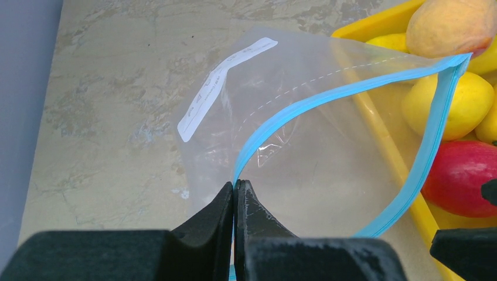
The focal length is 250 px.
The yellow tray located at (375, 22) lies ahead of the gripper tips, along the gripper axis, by 23.0 cm.
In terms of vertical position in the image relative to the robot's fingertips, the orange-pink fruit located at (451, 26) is further up.
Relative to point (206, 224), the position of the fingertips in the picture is higher.
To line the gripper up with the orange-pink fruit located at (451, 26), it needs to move 20.0 cm right.
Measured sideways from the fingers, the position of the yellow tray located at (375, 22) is 15.8 cm right.
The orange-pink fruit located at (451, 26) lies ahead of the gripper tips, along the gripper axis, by 16.1 cm.
